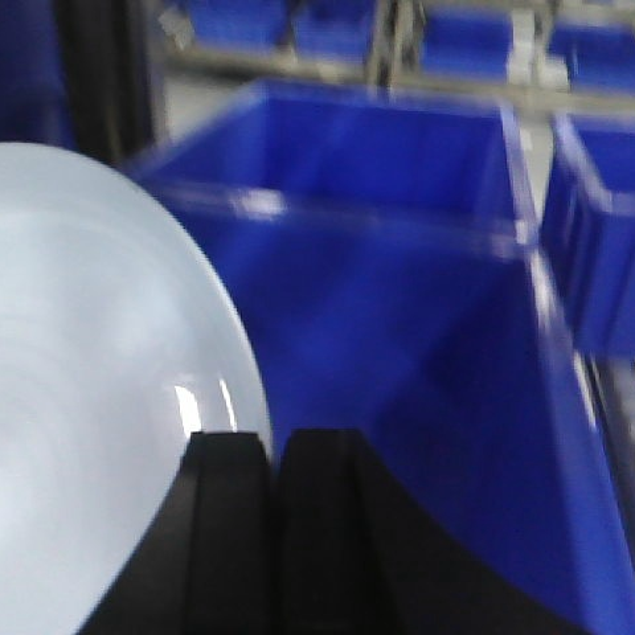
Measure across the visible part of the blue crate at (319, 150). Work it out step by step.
Physical span ~ 33.8 cm
Endpoints: (191, 136), (525, 173)
Apparent span = sqrt((525 - 191)**2 + (173 - 136)**2) = 336 px
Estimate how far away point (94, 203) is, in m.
0.169
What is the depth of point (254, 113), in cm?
84.3
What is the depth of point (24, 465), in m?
0.171
